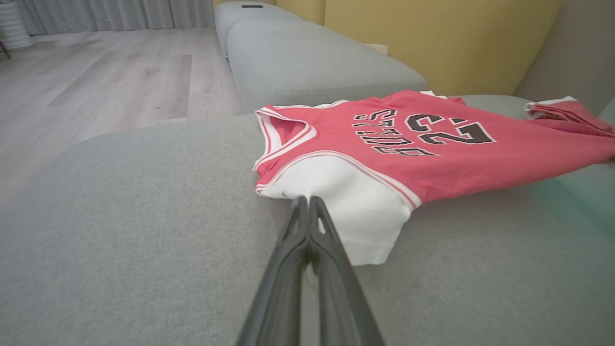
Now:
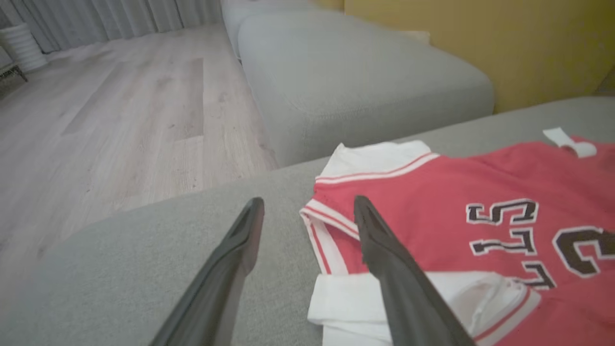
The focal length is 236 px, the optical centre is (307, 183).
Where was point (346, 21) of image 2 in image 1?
[322, 31]
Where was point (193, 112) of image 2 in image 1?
[179, 98]
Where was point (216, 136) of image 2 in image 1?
[200, 119]
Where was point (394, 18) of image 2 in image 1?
[362, 34]
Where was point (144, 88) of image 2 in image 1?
[132, 75]
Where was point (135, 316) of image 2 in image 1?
[143, 163]
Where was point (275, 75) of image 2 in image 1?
[257, 62]
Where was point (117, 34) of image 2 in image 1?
[107, 25]
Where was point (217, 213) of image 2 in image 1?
[203, 125]
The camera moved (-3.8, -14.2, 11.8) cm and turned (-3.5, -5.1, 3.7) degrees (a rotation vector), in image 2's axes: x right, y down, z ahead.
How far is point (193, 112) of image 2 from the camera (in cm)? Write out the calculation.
Match in image 1: (179, 98)
Lens distortion: small
With the camera's turn undone = (179, 98) rotated by (3.5, 5.1, -3.7) degrees = (197, 93)
Disparity in y = 93 − 112 = -19 px
Pixels from centre = 93 − 183 = -90 px
Depth = (focal length × move down − pixels from centre × move ahead) ÷ disparity = (236 × (-14.2) − (-90) × 11.8) ÷ (-19) = (-3351.2 − (-1062)) ÷ (-19) = -2289.2 ÷ (-19) = 120.5 cm
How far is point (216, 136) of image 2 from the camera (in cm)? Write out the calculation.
Match in image 1: (200, 119)
Lens distortion: small
With the camera's turn undone = (200, 119) rotated by (3.5, 5.1, -3.7) degrees = (219, 112)
Disparity in y = 112 − 136 = -24 px
Pixels from centre = 112 − 183 = -71 px
Depth = (focal length × move down − pixels from centre × move ahead) ÷ disparity = (236 × (-14.2) − (-71) × 11.8) ÷ (-24) = (-3351.2 − (-837.8)) ÷ (-24) = -2513.4 ÷ (-24) = 104.7 cm
